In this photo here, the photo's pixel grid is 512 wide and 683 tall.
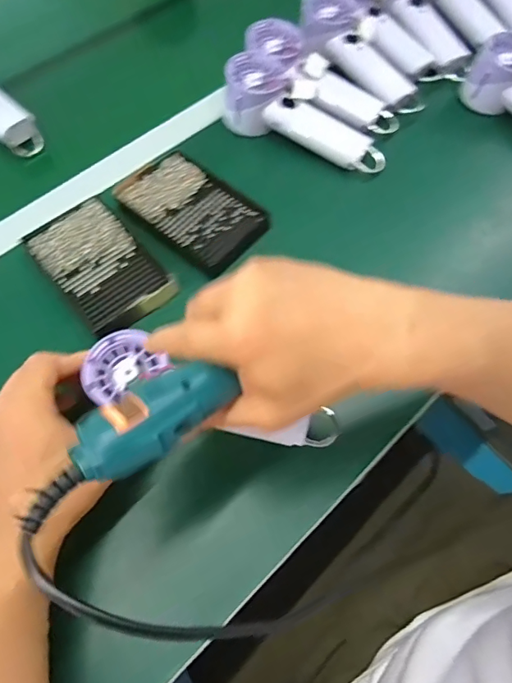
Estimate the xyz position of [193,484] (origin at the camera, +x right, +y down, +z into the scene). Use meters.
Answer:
(-0.057, 0.130, 0.419)

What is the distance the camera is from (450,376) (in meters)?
0.27

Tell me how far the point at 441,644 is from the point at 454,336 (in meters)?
0.27

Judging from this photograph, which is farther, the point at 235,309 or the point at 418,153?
the point at 418,153

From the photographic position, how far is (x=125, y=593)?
37.0 centimetres

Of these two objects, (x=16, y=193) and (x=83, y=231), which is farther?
(x=16, y=193)

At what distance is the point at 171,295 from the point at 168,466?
0.511 feet

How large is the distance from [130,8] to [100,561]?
1.43 meters

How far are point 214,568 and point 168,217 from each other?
34.1 centimetres

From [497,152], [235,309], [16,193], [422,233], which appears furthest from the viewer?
[16,193]

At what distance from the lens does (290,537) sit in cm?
44.5

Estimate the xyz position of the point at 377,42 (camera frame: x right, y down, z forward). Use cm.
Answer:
(14.8, -36.6, 56.4)

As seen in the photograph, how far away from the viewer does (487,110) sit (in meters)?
0.55

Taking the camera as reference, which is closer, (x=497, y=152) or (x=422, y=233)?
(x=497, y=152)

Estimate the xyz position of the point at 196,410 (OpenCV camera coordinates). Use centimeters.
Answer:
(-3.1, 3.7, 24.3)

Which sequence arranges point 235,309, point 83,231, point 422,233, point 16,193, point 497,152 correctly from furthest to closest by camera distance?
point 16,193
point 422,233
point 497,152
point 83,231
point 235,309

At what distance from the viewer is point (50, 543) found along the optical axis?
285mm

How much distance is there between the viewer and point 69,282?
0.44 m

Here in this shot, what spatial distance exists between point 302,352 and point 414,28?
1.904 feet

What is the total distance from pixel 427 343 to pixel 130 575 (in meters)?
0.30

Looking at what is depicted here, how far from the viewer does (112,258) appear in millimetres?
451

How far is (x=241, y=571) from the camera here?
0.42 metres

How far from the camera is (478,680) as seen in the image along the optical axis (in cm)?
32.9
